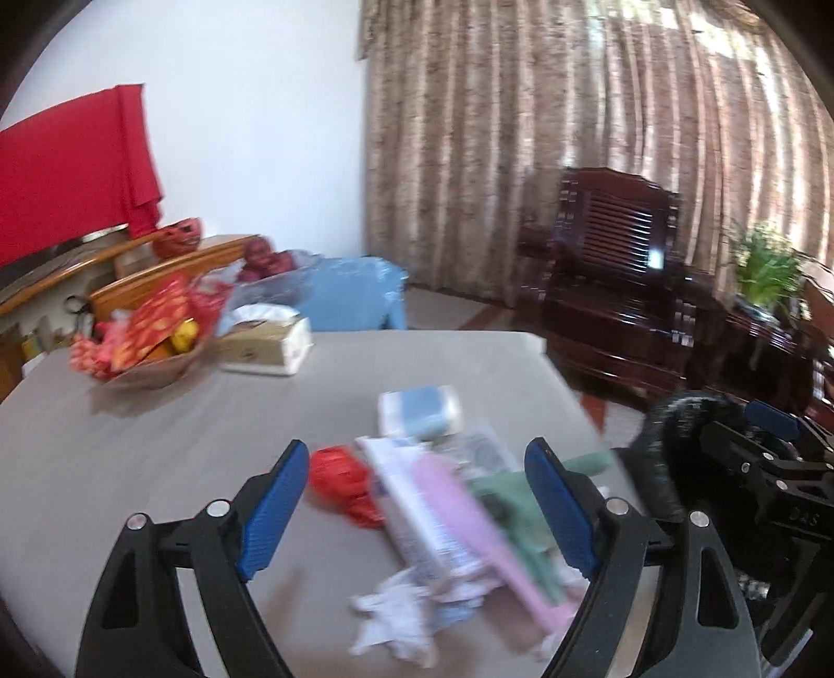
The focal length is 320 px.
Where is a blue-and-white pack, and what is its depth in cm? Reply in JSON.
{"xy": [419, 411], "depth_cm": 29.9}
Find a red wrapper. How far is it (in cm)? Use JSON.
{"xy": [342, 479], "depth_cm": 22.3}
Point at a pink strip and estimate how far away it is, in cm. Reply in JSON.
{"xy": [443, 516], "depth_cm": 19.7}
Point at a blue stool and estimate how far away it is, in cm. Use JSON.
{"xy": [360, 297], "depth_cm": 69.1}
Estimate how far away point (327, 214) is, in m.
2.106
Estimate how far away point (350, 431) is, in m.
0.325
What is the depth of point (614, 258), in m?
1.398
